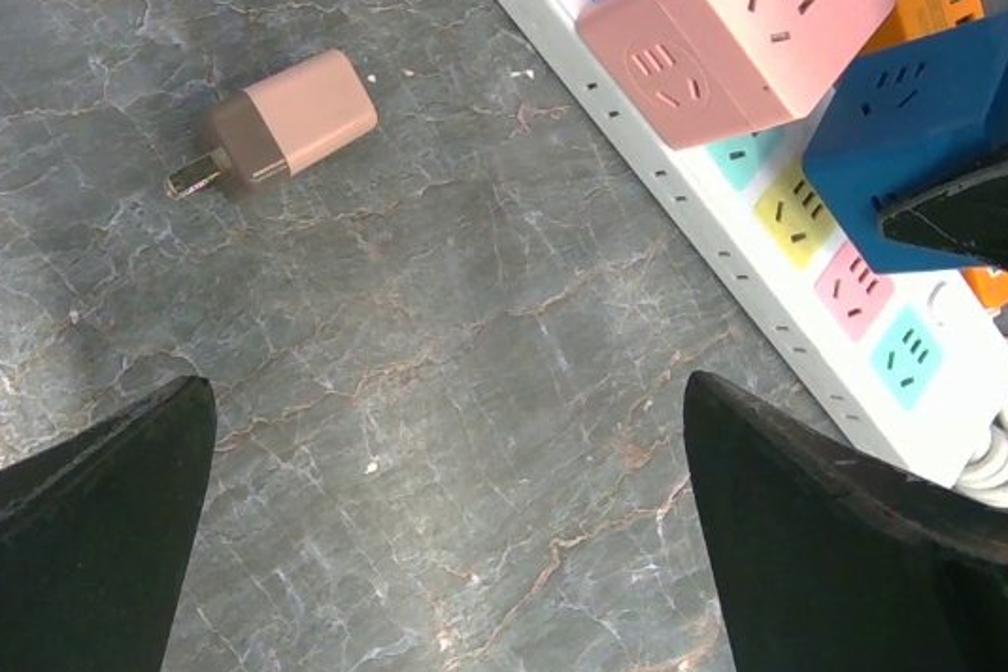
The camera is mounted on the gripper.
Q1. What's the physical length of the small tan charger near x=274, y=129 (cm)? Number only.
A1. 6.5

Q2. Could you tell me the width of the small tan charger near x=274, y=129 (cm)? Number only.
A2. 2.6

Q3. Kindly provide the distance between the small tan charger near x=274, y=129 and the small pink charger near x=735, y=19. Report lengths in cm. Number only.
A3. 13.1

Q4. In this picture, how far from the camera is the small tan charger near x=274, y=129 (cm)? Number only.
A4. 22.4

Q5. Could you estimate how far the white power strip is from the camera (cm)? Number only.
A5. 33.2

